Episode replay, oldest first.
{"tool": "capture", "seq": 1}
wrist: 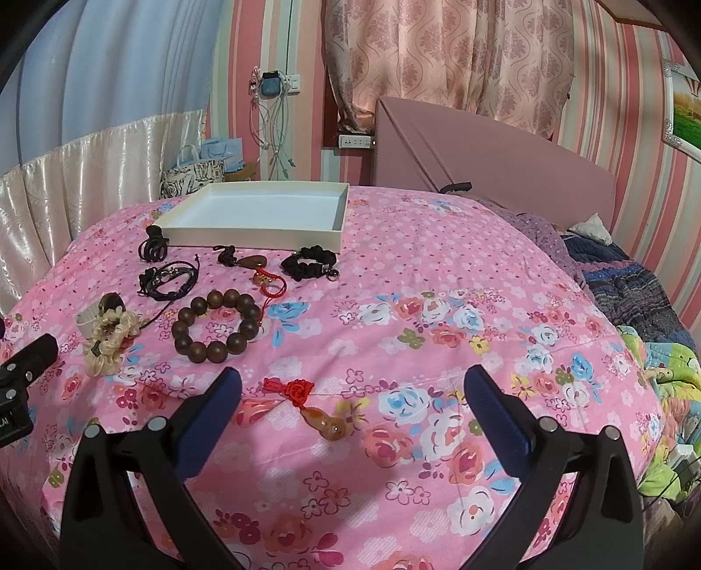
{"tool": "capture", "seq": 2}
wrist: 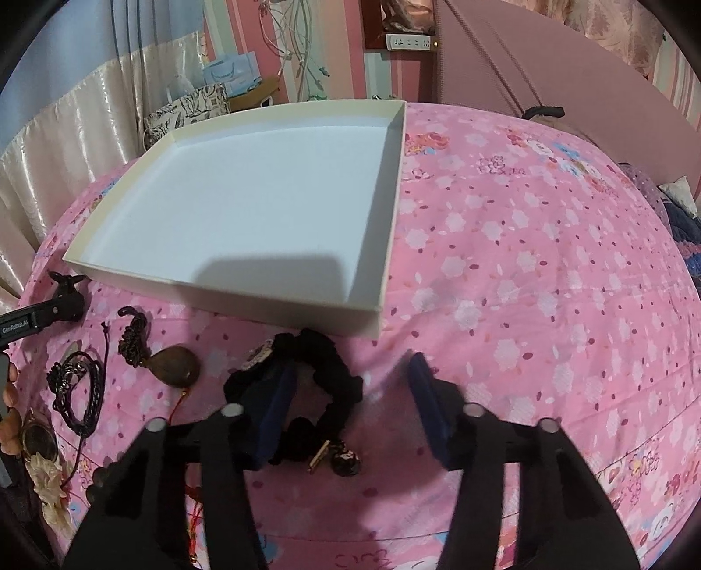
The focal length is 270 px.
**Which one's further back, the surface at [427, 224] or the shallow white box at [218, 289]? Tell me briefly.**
The surface at [427, 224], I'd say.

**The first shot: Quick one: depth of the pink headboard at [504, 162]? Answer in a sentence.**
That's 1.122 metres.

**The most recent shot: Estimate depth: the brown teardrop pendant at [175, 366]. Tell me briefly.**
Roughly 0.123 metres.

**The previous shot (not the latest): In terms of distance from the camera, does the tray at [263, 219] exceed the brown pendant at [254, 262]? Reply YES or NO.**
YES

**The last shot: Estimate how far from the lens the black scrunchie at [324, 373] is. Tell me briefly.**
About 0.117 metres from the camera.

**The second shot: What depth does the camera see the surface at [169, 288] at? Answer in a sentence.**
I'd estimate 0.134 metres.

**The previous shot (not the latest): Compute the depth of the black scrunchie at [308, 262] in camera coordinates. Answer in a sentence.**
Its depth is about 0.344 metres.

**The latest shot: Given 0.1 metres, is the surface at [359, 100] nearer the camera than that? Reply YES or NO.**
NO

